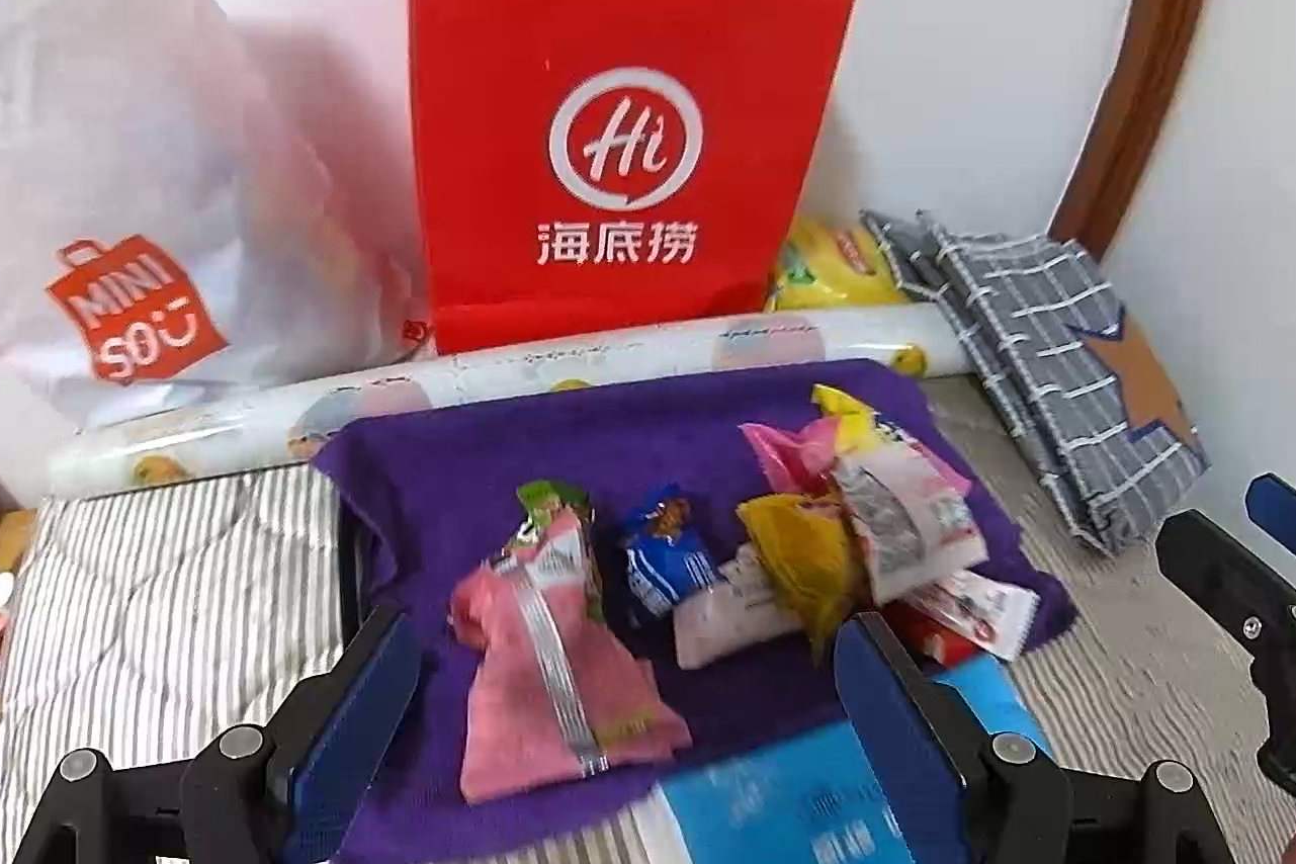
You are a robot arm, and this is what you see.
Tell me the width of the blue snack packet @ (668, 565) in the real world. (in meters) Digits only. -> 0.035
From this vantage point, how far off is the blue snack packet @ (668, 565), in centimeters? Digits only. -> 26.6
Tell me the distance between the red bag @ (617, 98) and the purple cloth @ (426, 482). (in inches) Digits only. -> 8.9
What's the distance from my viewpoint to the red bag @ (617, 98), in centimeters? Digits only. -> 28.7
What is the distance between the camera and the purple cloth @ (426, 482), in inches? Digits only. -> 12.5
